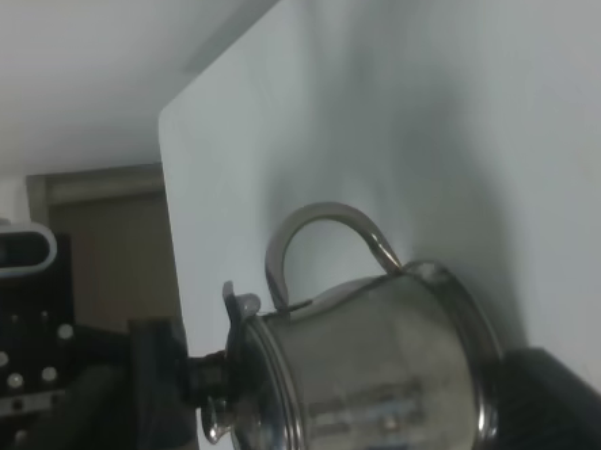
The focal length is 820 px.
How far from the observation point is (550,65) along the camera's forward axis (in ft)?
0.987

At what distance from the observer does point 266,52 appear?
58.4 cm

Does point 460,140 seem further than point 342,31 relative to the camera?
No

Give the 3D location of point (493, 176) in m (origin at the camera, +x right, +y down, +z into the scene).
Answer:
(0.079, -0.020, 0.343)

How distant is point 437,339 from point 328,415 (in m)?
0.055

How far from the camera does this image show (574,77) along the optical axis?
0.949ft

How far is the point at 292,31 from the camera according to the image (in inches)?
21.04

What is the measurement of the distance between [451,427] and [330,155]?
217 millimetres

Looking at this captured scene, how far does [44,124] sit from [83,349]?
68.7 cm

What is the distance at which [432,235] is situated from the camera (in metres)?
0.396

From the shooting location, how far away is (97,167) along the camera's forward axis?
1.282 metres

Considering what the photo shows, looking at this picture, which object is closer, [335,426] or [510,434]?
[510,434]

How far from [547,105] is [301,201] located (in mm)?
270

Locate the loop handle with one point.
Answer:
(320, 224)

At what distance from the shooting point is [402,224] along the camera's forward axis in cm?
42.3

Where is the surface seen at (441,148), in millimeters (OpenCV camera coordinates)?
(65, -35, 378)

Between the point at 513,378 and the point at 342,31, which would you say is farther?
the point at 342,31

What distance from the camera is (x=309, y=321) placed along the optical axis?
334 mm
